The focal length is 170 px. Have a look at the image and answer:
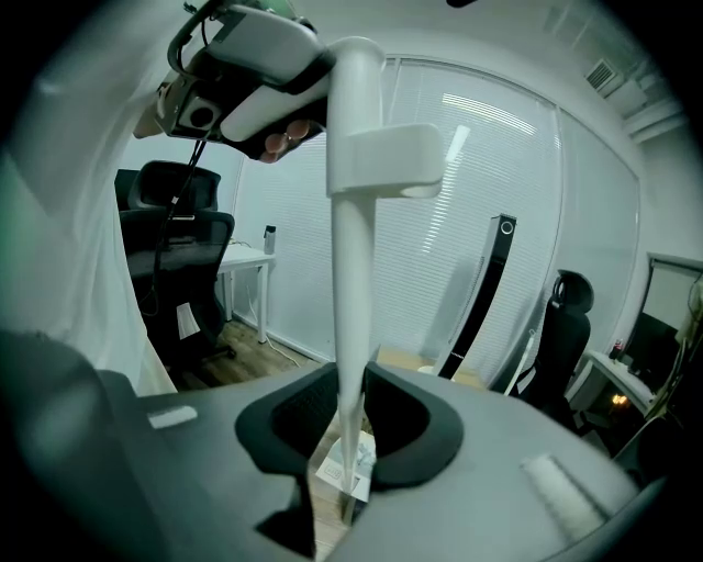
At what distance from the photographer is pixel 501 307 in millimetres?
775

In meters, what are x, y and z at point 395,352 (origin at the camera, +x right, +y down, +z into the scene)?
(0.274, 0.428, 0.947)

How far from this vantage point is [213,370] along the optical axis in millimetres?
868

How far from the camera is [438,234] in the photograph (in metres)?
0.821

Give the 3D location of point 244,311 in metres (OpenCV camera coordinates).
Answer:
(-1.034, 0.277, 1.441)

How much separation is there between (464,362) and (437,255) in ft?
2.399

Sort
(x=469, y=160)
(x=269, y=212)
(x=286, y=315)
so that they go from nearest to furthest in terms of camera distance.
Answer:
(x=469, y=160), (x=269, y=212), (x=286, y=315)

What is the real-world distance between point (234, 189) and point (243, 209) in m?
0.242

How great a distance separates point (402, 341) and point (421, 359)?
16.0 centimetres

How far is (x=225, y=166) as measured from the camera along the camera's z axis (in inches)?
40.27

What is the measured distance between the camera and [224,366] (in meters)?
0.938

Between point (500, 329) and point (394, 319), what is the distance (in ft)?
2.223

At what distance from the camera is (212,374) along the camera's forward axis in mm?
834

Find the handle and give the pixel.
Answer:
(354, 251)

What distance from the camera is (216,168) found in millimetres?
967

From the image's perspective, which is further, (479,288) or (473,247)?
(473,247)

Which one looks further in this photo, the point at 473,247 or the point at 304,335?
the point at 304,335

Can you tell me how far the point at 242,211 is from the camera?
1.199 m
